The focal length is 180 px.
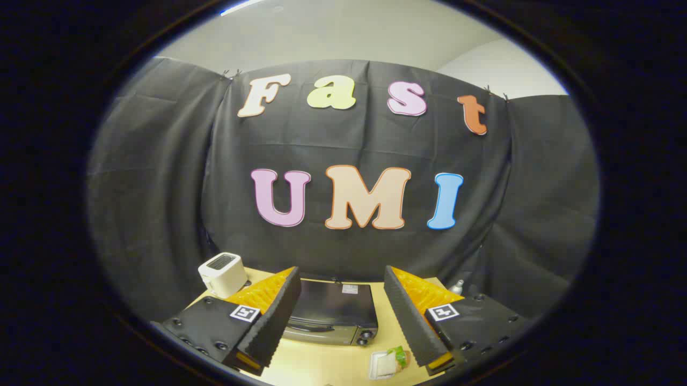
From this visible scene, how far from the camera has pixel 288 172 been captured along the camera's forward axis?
73.0 centimetres

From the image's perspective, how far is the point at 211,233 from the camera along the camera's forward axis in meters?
0.788

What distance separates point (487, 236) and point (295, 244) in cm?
108.0

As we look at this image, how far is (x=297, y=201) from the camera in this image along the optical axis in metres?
0.754

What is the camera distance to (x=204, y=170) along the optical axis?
727 millimetres

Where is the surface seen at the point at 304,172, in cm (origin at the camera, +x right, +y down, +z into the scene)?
(-18.2, -13.3, 72.6)

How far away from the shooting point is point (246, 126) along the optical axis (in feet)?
2.263

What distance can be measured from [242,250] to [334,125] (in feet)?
2.849

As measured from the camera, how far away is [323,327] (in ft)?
1.051

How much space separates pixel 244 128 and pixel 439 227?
1.107 meters

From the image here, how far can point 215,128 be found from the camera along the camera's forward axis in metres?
0.672

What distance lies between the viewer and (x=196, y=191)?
0.701 m

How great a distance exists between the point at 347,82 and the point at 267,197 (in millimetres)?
725

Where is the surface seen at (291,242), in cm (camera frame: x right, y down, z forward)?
(-27.1, 23.5, 79.7)

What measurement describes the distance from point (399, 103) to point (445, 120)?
9.56 inches

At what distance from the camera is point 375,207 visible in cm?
74.7

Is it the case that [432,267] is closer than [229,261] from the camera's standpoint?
No

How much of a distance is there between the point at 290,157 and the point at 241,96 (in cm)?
54.0

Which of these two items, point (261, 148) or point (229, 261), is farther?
point (261, 148)

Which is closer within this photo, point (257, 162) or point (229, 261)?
point (229, 261)

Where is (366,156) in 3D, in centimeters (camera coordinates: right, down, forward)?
(8.1, -20.6, 70.7)
